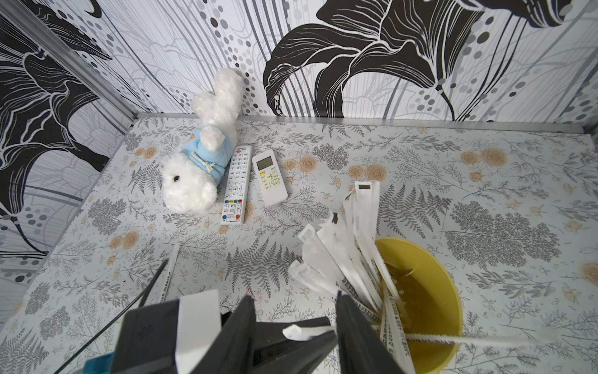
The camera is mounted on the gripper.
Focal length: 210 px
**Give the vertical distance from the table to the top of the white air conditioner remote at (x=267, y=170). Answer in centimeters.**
1.8

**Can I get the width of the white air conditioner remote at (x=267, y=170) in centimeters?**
5.2

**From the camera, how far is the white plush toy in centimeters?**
41.2

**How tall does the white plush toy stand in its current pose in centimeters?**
13.6

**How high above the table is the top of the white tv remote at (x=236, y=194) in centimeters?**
2.4

